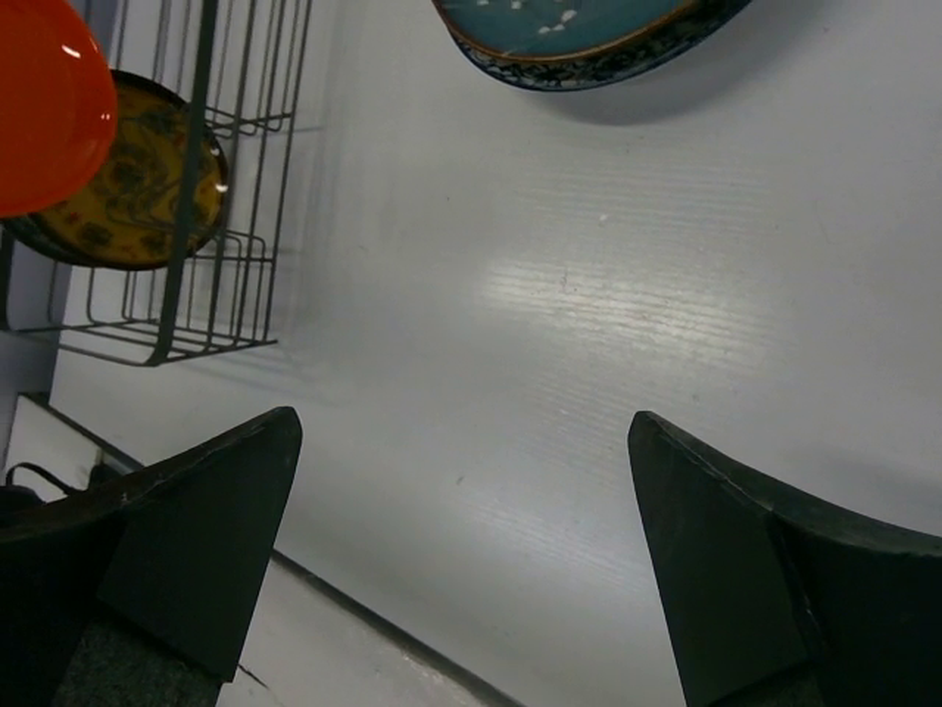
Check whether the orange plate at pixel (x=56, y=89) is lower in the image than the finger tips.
No.
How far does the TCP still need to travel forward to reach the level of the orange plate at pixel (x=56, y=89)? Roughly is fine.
About 28 centimeters.
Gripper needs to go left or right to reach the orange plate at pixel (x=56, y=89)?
Looks like left.
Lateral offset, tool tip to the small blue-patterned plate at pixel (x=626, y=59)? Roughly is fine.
Looks like 7 centimeters right.
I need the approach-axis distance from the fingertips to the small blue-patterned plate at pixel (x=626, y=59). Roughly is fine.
19 centimeters from the fingertips.
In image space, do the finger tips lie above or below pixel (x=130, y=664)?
The finger tips appear above pixel (x=130, y=664) in the image.
